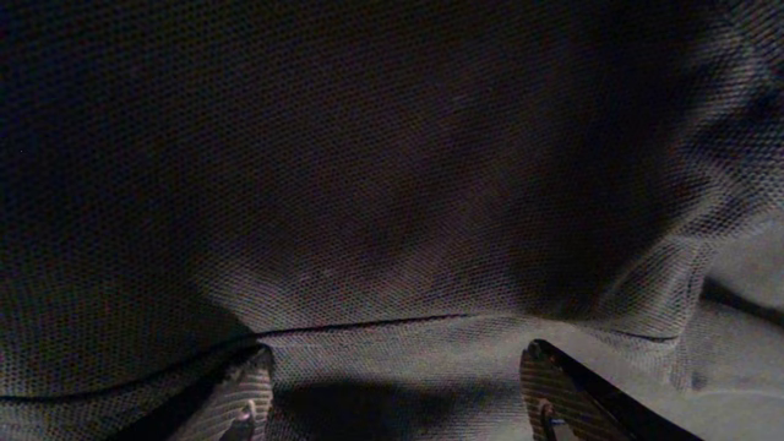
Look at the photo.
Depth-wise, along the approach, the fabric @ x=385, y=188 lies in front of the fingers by 0.008 m.
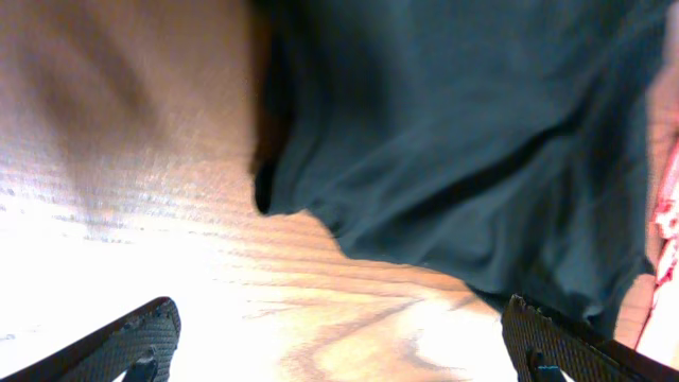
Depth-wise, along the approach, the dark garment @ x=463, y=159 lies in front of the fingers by 0.175 m.
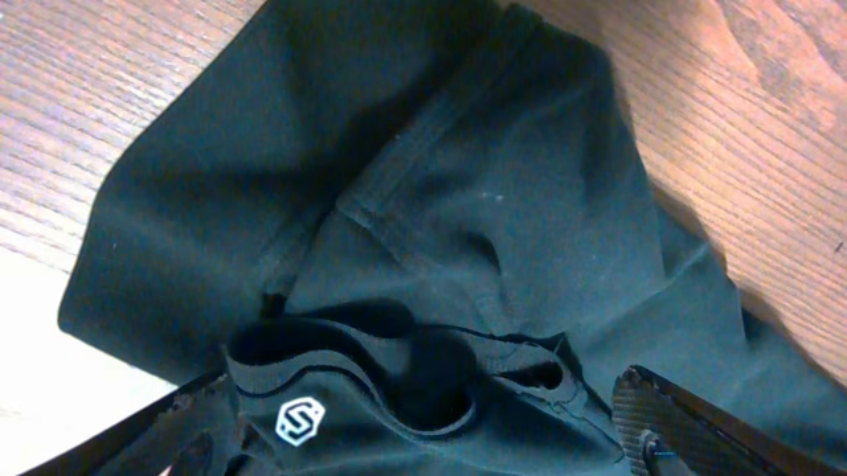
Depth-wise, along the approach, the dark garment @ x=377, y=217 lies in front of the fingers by 0.072 m.
